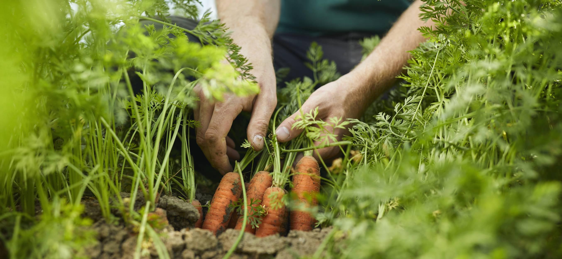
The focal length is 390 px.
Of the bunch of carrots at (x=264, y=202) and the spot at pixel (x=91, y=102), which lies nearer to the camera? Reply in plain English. Of the bunch of carrots at (x=264, y=202) and the spot at pixel (x=91, y=102), the one in front from the camera's view is the spot at pixel (x=91, y=102).
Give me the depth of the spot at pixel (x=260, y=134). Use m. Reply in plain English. From the lens, the spot at pixel (x=260, y=134) is about 0.504 meters away.
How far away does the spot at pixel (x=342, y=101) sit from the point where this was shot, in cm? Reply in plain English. Relative to the camera, the spot at pixel (x=342, y=101) sits at a depth of 54.8 centimeters.
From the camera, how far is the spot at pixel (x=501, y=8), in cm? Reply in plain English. From the lens, the spot at pixel (x=501, y=8) is about 36.8 centimeters away.
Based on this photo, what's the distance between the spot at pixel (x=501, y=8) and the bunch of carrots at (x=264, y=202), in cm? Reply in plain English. The bunch of carrots at (x=264, y=202) lies at a distance from the spot at pixel (x=501, y=8) of about 31.0 centimeters.
